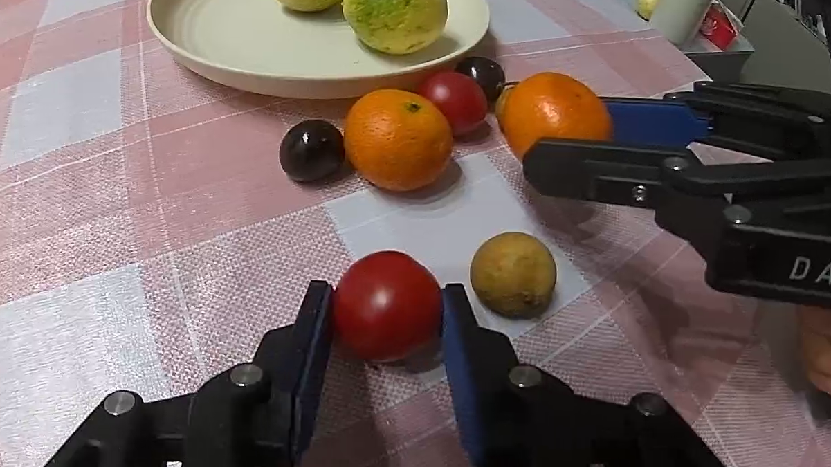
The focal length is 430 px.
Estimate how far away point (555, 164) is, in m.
0.12
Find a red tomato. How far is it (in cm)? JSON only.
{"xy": [387, 304], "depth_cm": 11.0}
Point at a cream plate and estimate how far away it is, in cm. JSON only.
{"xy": [214, 10], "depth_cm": 23.4}
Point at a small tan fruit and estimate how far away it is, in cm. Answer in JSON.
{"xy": [514, 273], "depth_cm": 12.7}
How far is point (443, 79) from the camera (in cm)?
17.9
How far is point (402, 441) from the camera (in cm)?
10.9
